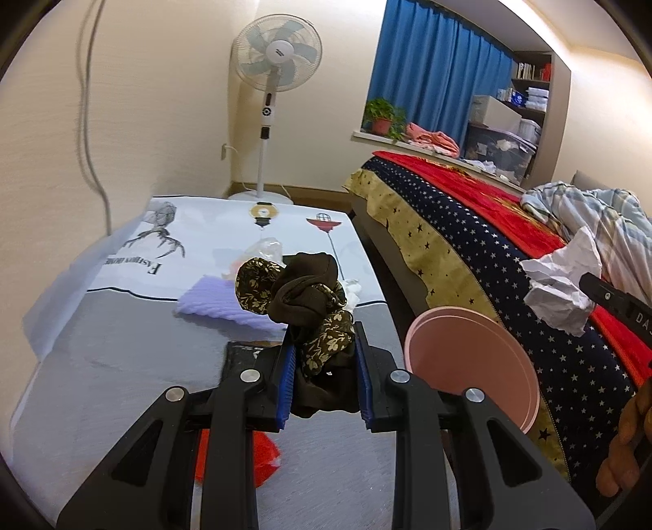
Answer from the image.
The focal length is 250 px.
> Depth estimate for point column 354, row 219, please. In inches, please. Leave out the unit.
52
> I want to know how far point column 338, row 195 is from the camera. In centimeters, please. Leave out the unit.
165
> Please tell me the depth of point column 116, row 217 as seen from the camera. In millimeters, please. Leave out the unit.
339
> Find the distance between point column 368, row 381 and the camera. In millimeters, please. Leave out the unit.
75
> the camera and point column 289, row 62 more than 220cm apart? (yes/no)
no
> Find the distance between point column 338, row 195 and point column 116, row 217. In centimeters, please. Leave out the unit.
144
